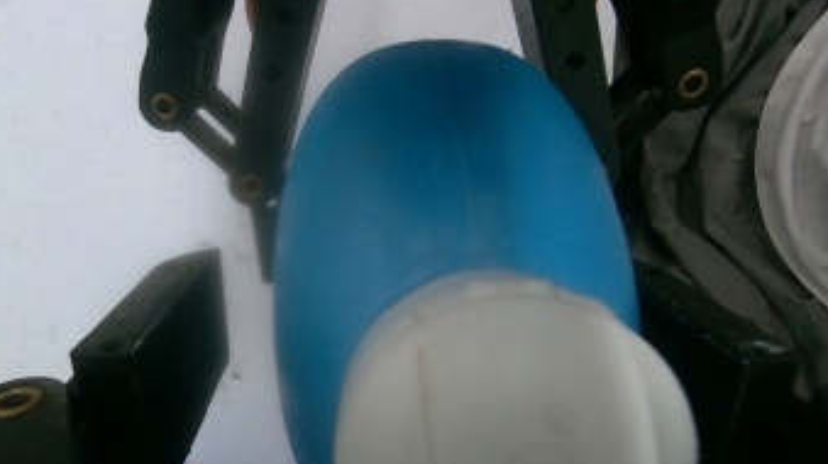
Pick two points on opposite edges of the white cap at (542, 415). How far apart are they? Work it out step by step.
Real size ~ 3.1 cm
Edge pixels: (340, 415), (690, 415)
Size in the image = 690 - 340 = 350 px
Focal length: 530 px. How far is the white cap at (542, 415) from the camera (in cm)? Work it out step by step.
Distance from the camera = focal length * real size / size in the image = 530 * 3.1 / 350 = 4.7 cm
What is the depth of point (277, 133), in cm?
8.6
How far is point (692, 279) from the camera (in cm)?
44.9
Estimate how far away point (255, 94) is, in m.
0.083
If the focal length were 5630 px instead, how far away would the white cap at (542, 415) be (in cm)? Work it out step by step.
Distance from the camera = focal length * real size / size in the image = 5630 * 3.1 / 350 = 49.9 cm
